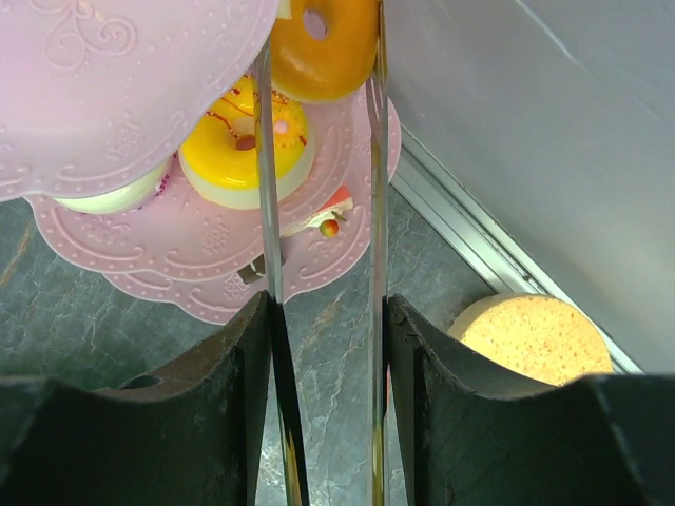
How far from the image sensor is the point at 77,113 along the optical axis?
128 mm

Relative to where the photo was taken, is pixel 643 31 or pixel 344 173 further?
pixel 344 173

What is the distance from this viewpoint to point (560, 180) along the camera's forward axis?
23.4cm

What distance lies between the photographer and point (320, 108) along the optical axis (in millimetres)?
212

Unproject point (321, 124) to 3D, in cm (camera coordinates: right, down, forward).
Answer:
(-0.8, -6.7, 21.4)

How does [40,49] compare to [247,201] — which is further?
[247,201]

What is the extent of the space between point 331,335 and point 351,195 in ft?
0.360

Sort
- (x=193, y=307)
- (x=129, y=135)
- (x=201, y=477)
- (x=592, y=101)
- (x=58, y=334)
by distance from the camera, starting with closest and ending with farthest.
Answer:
(x=201, y=477)
(x=129, y=135)
(x=592, y=101)
(x=193, y=307)
(x=58, y=334)

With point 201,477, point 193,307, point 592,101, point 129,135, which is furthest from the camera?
point 193,307

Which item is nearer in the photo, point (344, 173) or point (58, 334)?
point (344, 173)

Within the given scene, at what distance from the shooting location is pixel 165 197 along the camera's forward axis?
0.733ft

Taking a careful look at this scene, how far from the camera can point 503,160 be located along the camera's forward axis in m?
0.268

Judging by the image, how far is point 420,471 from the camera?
96 millimetres

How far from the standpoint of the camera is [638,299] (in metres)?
0.267

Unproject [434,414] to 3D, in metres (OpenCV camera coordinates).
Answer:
(0.020, 0.032, 0.082)

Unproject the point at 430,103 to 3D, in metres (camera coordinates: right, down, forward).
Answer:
(0.065, -0.104, 0.283)

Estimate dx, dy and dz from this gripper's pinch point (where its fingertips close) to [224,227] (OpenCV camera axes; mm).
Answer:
(-58, -32, 72)

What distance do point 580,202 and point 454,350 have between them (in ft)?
0.620

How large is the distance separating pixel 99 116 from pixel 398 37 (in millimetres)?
189

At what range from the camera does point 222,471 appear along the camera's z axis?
7.9 centimetres

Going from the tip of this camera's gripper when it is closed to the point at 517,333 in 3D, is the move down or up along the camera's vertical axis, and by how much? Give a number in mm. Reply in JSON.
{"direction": "down", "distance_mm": 36}

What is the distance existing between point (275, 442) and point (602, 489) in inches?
12.56

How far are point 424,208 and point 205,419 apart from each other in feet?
0.921

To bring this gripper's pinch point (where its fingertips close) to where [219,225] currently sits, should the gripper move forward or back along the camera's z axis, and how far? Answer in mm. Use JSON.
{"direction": "forward", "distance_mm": 73}

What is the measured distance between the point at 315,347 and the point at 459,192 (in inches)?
6.58

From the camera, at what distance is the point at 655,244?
209 mm

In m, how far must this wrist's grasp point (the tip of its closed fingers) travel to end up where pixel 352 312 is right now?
0.178
